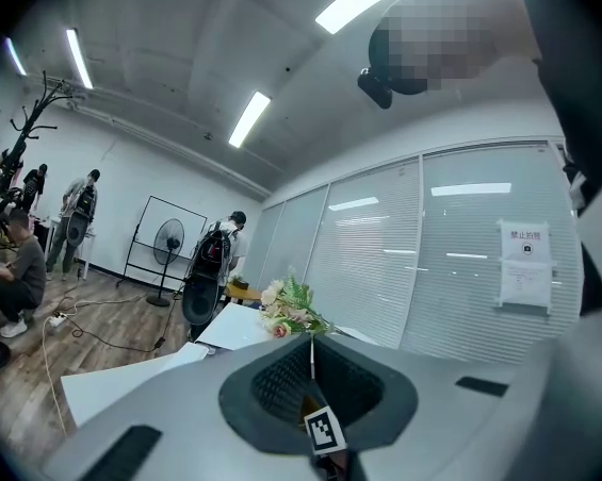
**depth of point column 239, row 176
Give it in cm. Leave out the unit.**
325.3

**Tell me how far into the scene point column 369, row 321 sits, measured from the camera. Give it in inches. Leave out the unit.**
40.6

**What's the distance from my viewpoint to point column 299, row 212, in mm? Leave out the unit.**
2378

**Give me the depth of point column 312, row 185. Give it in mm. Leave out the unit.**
2316

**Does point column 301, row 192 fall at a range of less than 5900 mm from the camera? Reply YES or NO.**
YES.

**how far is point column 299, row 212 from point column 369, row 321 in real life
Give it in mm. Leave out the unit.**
1765

